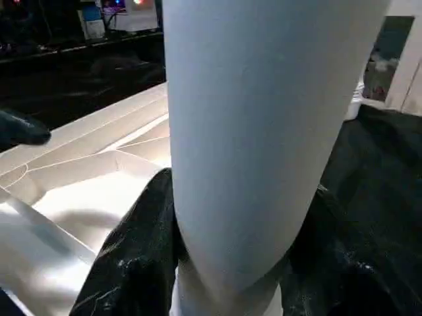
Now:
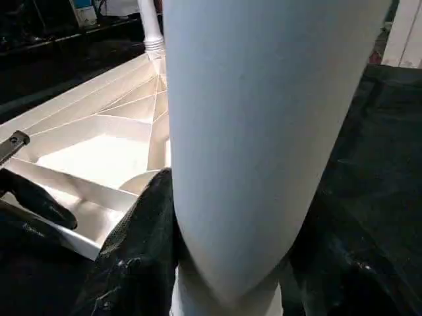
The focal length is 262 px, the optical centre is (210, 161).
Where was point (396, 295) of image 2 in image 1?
on the gripper
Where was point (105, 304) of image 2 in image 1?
on the gripper
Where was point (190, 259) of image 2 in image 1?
on the gripper
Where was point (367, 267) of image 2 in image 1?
on the gripper
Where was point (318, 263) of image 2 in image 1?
on the gripper
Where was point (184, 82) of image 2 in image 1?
moved
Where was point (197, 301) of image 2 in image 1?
on the gripper
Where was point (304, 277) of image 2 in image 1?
on the gripper
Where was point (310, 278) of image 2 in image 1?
on the gripper
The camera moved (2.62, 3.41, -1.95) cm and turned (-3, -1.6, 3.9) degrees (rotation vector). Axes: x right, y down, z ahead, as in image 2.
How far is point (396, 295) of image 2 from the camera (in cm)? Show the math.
Same point in image 1: it moves with the camera, so can't triangulate
Estimated depth ~ 5.0 cm
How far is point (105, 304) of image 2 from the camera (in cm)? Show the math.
Same point in image 1: it moves with the camera, so can't triangulate
Estimated depth ~ 4.9 cm
